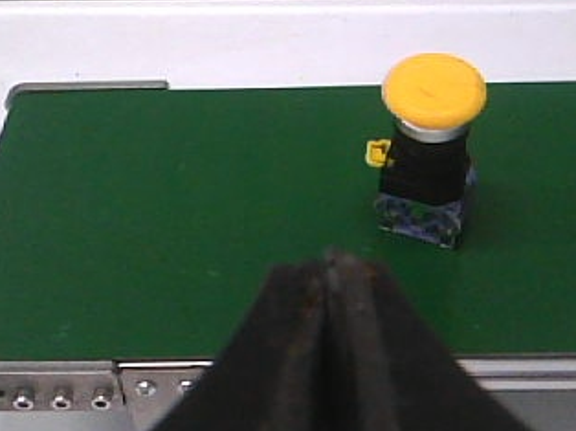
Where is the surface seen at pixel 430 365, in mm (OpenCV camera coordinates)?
(14, 14, 88)

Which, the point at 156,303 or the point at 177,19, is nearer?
the point at 156,303

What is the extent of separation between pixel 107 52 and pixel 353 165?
0.232 meters

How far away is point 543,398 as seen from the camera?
40.1 centimetres

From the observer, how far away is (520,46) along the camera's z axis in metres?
0.549

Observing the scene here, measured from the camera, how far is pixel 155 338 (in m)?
0.349

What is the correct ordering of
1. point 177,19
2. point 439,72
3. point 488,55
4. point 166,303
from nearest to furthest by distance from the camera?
point 439,72
point 166,303
point 488,55
point 177,19

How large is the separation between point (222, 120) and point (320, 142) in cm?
4.8

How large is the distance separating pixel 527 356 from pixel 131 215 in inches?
6.75

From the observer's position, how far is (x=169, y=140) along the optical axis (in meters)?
0.416

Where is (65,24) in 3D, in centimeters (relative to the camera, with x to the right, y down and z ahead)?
(-14.5, -12.4, 58.3)

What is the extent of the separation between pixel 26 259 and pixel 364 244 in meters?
0.138

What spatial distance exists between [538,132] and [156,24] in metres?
0.278

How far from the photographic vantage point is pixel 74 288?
0.366m

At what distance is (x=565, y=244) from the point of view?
1.200 ft

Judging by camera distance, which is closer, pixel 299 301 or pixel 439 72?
pixel 299 301

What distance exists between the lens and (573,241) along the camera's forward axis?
367 mm

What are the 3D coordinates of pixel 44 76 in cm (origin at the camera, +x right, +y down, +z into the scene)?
(-14.9, -8.5, 55.0)

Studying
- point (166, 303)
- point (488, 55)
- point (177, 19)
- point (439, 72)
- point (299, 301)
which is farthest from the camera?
point (177, 19)

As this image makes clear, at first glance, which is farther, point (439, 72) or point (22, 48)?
point (22, 48)

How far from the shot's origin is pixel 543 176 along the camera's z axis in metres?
0.390

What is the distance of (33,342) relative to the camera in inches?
13.82

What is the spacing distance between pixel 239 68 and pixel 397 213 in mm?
215
